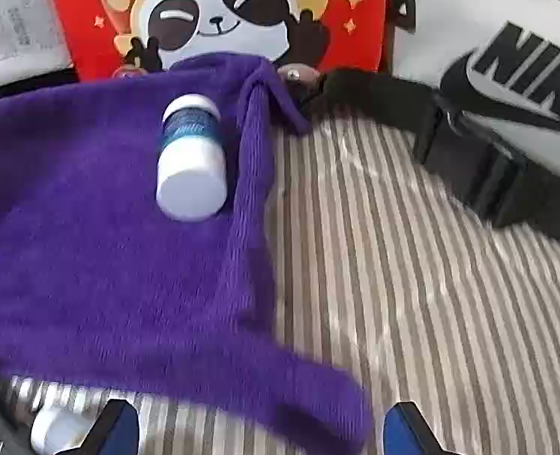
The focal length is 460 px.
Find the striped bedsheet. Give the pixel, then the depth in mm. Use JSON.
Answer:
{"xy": [515, 381], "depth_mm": 176}

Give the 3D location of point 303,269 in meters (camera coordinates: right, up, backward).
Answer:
(0.011, -0.020, -0.225)

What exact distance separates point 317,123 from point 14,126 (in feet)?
0.744

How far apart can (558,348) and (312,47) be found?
0.237 m

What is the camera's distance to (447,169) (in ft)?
0.827

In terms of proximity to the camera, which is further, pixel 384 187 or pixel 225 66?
pixel 225 66

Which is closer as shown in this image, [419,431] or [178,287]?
[419,431]

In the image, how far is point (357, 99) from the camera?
0.994 ft

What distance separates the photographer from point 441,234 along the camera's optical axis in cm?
23.9

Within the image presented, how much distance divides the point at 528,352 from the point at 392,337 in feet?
0.217

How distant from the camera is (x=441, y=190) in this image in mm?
262

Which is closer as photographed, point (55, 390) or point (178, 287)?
point (55, 390)

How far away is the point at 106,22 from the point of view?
28.4cm

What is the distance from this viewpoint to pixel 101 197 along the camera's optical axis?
0.865 ft

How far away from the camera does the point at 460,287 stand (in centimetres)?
21.3

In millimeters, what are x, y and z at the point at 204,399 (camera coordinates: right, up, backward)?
(-29, -66, -168)

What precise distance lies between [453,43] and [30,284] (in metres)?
0.283

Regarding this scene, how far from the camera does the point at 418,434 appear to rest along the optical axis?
0.298 feet
